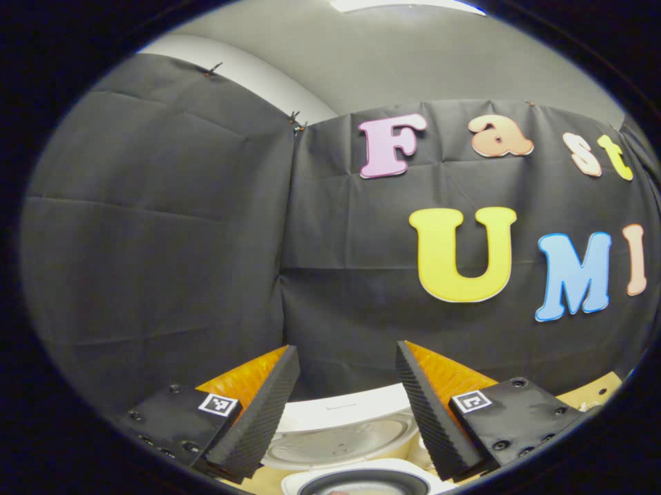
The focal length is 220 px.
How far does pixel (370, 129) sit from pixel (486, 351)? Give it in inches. 33.8 inches
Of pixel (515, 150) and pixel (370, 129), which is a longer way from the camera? pixel (370, 129)
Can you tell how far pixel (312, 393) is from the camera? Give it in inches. 25.2 inches
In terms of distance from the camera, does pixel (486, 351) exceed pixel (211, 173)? no
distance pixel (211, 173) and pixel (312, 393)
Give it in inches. 36.6 inches
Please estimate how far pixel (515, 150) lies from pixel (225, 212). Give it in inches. 36.1 inches
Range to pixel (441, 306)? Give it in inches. 20.0 inches
